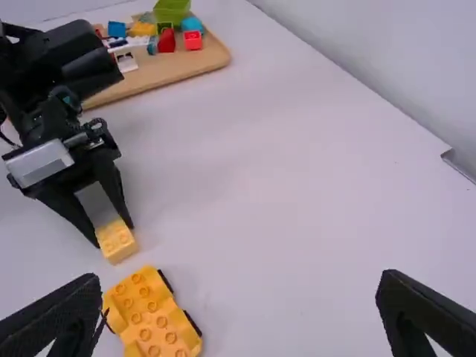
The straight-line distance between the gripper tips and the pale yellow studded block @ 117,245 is 23 centimeters.
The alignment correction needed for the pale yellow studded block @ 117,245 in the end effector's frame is 12 centimeters left and 11 centimeters down.
